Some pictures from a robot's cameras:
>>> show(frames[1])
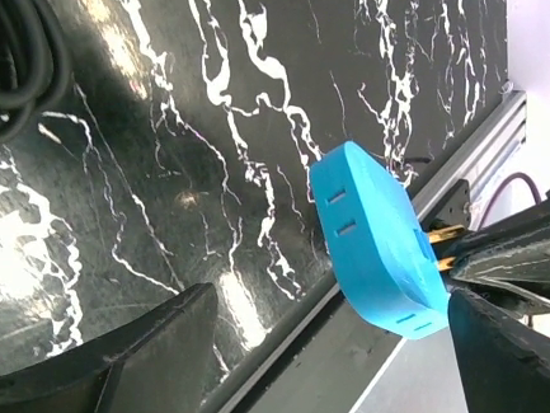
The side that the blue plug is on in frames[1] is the right.
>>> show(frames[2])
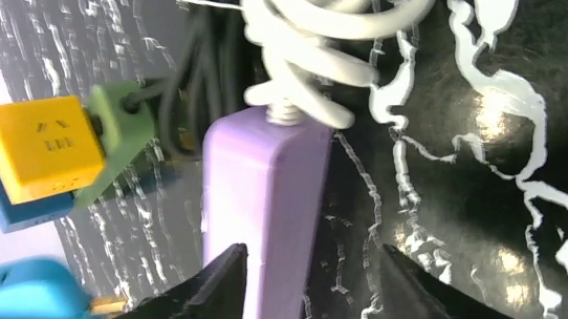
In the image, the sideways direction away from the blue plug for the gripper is right.
